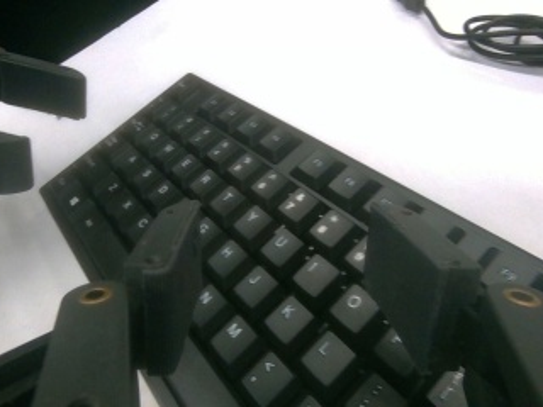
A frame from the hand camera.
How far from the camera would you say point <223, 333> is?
5.4 inches
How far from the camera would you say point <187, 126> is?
8.4 inches
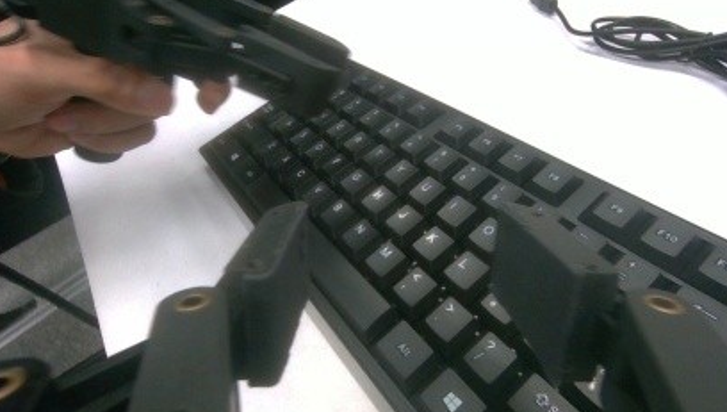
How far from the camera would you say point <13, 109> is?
6.9 inches
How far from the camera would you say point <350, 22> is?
14.7 inches
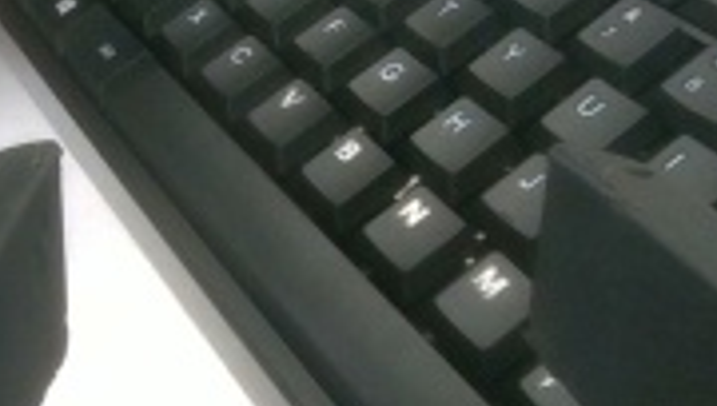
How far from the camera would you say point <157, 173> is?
7.0 inches
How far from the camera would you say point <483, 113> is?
6.6 inches
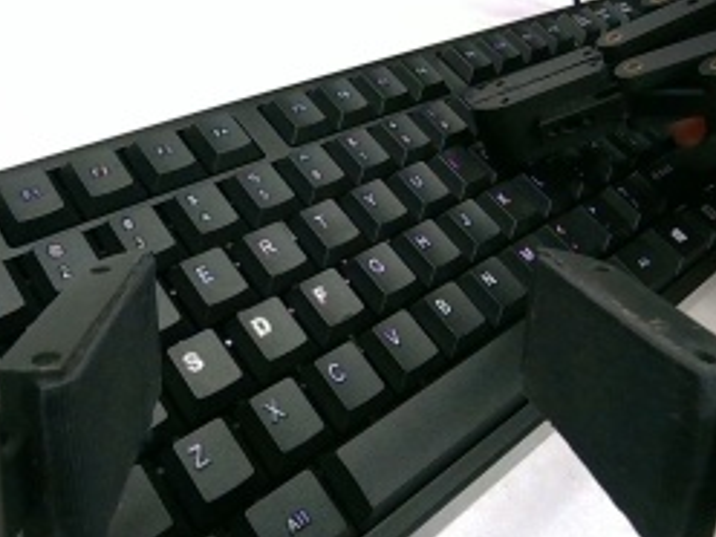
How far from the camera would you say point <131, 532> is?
4.6 inches
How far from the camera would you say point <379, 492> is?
5.4 inches
